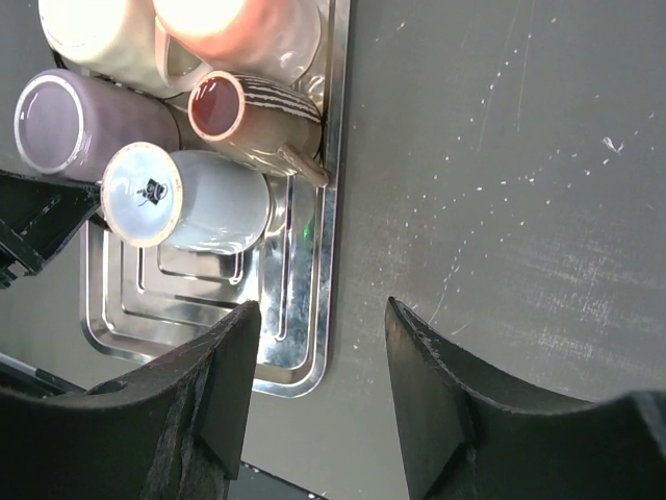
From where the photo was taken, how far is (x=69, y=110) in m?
0.283

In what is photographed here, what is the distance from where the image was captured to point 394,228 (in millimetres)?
302

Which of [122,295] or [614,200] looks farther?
[122,295]

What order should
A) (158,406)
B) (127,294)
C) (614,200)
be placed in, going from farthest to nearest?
1. (127,294)
2. (614,200)
3. (158,406)

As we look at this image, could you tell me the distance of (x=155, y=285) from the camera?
378 mm

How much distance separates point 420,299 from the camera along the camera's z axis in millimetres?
300

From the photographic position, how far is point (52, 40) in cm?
28.4

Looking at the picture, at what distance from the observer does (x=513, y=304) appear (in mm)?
279

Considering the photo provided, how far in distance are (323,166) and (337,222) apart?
1.75 inches

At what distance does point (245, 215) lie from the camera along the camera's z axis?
30.3 cm

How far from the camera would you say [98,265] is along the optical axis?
1.300 feet

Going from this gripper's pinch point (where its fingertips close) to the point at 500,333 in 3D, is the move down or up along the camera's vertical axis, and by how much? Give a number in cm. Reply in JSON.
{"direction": "down", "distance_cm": 3.6}

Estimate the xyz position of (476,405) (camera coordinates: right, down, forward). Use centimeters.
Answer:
(2.2, 2.3, 6.1)

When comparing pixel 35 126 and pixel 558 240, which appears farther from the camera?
pixel 35 126

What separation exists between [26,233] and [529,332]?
13.26 inches

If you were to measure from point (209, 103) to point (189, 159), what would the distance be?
4.3 centimetres

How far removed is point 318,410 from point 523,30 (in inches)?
12.40

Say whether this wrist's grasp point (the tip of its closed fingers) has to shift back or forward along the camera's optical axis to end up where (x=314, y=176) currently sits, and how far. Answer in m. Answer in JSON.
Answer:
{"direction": "forward", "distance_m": 0.139}

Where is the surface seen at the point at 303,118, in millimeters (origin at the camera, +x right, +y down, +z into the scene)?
(-21, -94, 284)

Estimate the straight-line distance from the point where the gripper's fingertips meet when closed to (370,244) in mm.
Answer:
166

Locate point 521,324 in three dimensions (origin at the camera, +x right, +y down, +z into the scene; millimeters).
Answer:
(130, 49, 278)

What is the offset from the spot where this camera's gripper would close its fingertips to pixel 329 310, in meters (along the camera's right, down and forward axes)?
(0.001, 0.024, 0.168)

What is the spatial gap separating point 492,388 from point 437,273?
0.739 ft

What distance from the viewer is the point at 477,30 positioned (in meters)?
0.274

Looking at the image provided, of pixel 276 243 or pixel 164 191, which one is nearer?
pixel 164 191

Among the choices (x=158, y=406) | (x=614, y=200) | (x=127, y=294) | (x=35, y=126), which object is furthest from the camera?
(x=127, y=294)

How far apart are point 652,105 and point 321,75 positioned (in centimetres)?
21.8
